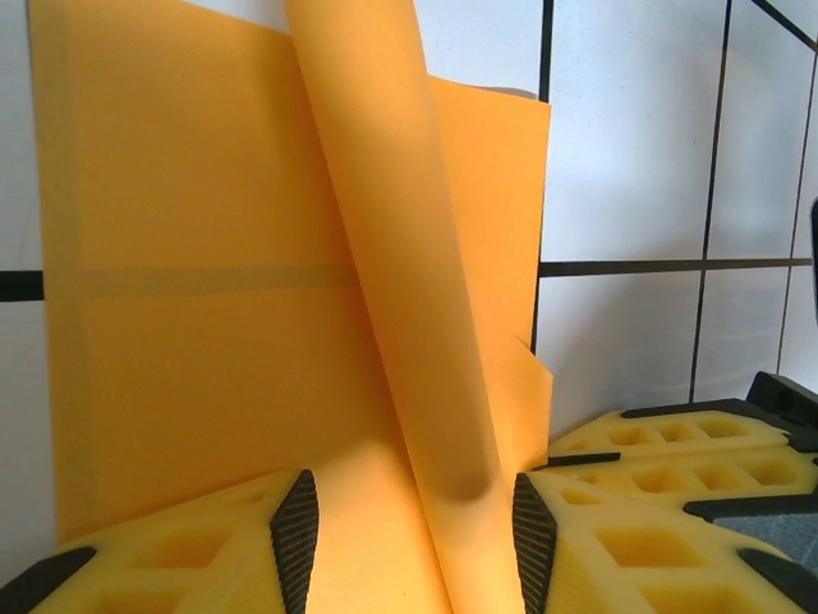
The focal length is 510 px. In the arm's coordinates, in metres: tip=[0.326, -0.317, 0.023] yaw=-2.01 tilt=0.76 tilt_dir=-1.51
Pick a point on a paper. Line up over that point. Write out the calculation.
Paper: at (217, 342)
Going straight down, the gripper lands at: (371, 469)
Gap right in the picture ≈ -0.030 m
Gap up in the picture ≈ 0.030 m
Picture right, in the arm's axes = (cos(yaw), sin(yaw)) = (cos(-2.01), sin(-2.01)) = (-0.425, -0.905)
Picture up, in the arm's axes = (-sin(yaw), cos(yaw)) = (0.905, -0.425)
Move = gap right × picture right + gap up × picture up = -0.030 × (-0.425, -0.905) + 0.030 × (0.905, -0.425) = (0.040, 0.014) m
New position = tip + move = (0.326, -0.317) + (0.040, 0.014) = (0.366, -0.303) m
Distance to move = √(0.040² + 0.014²) = 0.042 m
Lined up to begin with (within 0.02 m)? 0.042 ≥ 0.02, so no
